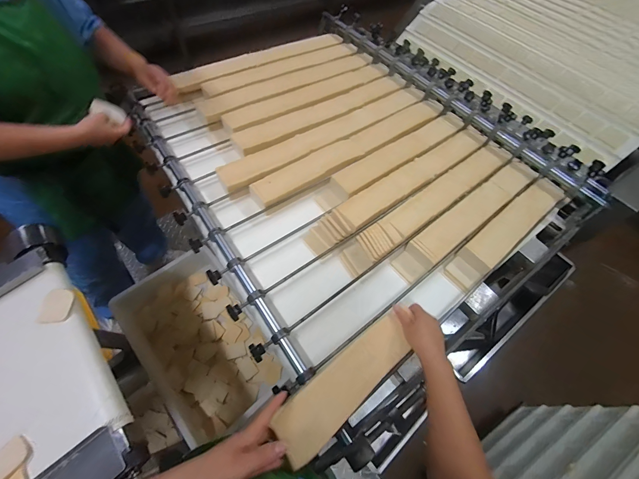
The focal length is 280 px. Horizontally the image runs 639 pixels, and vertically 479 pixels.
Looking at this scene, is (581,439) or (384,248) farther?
(581,439)

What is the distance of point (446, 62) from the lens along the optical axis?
1198 millimetres

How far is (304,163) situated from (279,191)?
0.408 feet

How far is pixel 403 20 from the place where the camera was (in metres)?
1.44

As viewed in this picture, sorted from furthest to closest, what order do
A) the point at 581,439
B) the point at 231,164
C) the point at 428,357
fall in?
the point at 581,439 > the point at 231,164 > the point at 428,357

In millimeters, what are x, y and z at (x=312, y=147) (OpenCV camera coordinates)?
(-20, -266, 812)

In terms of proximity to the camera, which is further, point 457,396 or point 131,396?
point 131,396

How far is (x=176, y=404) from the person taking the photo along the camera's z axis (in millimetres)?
974

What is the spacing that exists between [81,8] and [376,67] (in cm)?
92.1

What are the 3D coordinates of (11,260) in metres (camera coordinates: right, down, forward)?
(-0.730, 0.050, 0.665)

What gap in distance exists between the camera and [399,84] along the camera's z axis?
101.0cm

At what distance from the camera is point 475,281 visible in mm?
651

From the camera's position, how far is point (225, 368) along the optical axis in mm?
1066

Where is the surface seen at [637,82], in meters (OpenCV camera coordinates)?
(1.237, -0.611, 1.087)

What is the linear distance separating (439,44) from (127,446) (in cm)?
180.2

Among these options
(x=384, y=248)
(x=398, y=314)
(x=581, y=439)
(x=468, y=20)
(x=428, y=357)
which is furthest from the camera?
(x=468, y=20)

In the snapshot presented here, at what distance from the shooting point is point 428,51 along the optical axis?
1212mm

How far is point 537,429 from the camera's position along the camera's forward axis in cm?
113.0

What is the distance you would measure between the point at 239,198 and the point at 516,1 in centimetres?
177.6

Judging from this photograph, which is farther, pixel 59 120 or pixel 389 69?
pixel 389 69

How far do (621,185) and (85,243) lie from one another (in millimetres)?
1982

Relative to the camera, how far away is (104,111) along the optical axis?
2.400ft

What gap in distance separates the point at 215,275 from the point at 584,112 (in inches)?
56.68
